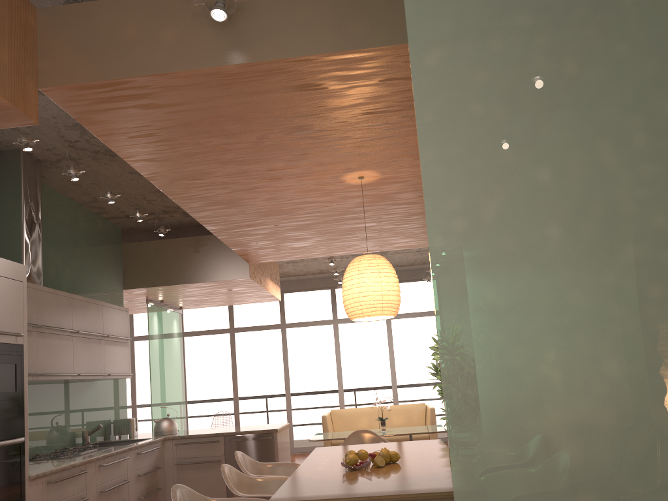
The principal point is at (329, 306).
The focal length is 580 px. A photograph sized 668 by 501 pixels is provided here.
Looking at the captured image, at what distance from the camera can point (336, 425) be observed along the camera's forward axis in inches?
381

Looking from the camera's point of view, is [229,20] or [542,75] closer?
[542,75]

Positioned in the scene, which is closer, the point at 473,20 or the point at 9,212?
the point at 473,20

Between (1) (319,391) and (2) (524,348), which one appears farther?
(1) (319,391)

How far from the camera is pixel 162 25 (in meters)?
2.63

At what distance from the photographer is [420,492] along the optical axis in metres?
2.69

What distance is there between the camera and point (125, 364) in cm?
598

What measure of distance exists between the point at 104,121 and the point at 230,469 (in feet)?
7.48

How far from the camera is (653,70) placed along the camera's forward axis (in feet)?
4.41

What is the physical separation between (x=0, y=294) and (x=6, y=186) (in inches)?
58.1

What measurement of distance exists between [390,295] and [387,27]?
1.79 metres

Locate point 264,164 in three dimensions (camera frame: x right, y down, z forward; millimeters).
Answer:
(-427, -933, 3775)

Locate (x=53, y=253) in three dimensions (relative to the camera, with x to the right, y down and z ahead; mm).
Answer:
(-2642, -507, 5512)

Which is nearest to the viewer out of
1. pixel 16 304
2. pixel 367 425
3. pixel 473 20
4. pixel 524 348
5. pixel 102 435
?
pixel 524 348

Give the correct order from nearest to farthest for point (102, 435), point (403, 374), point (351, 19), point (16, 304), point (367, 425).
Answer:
point (351, 19) < point (16, 304) < point (102, 435) < point (367, 425) < point (403, 374)

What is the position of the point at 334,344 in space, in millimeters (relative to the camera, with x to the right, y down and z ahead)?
(99, 738, 11077)

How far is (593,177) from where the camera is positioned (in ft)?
4.36

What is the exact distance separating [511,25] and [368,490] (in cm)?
214

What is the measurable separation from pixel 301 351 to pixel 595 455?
9946mm

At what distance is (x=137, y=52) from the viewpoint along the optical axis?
2628mm

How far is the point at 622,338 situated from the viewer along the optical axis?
4.20 ft

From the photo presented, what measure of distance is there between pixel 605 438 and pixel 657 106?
0.77 meters

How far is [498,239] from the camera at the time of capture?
4.37 ft
